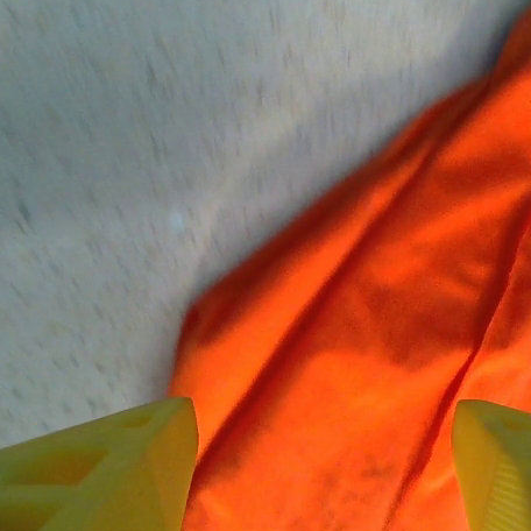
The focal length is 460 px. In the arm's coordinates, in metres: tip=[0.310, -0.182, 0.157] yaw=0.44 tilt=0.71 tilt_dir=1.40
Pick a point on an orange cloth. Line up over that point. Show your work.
Orange cloth: at (452, 275)
Spot straight below the gripper: (201, 355)
Error right in the picture ~ 0.136 m
Error up in the picture ~ 0.039 m
Picture right, in the arm's axes = (cos(yaw), sin(yaw)) = (cos(0.44), sin(0.44)) = (0.905, 0.426)
Picture up, in the arm's axes = (-sin(yaw), cos(yaw)) = (-0.426, 0.905)
Move = error right * picture right + error up * picture up = 0.136 * (0.905, 0.426) + 0.039 * (-0.426, 0.905) = (0.106, 0.093) m
Goal = tip + move = (0.310, -0.182) + (0.106, 0.093) = (0.416, -0.089) m
Distance to move = sqrt(0.106**2 + 0.093**2) = 0.141 m
Lined up already (within 0.02 m)? 0.141 >= 0.02, so no
